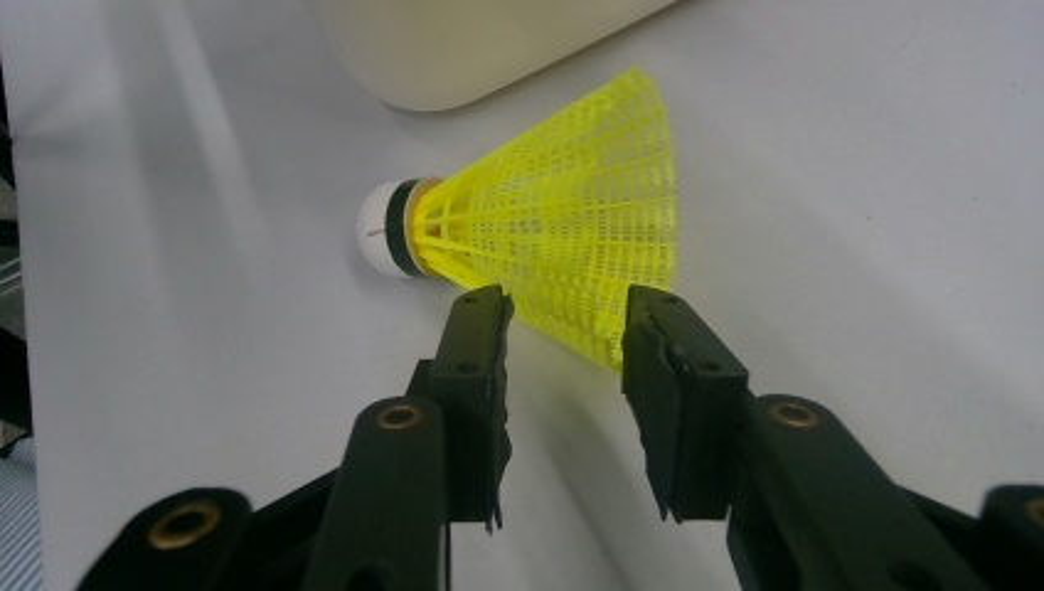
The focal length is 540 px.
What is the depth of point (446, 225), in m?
0.119
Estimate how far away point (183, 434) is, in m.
0.142
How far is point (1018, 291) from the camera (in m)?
0.125
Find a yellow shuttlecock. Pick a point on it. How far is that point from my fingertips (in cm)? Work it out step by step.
Where the fingertips would meet: at (563, 336), depth ~ 11.2 cm
Yellow shuttlecock: at (545, 222), depth ~ 11.1 cm
Forward = object depth - fingertip depth = 11.1 - 11.2 = -0.1 cm
Right of the fingertips ~ -0.4 cm
Down from the fingertips ~ -2.4 cm
Distance = sqrt(forward**2 + right**2 + down**2) = sqrt((-0.1)**2 + (-0.4)**2 + (-2.4)**2) = 2.4 cm
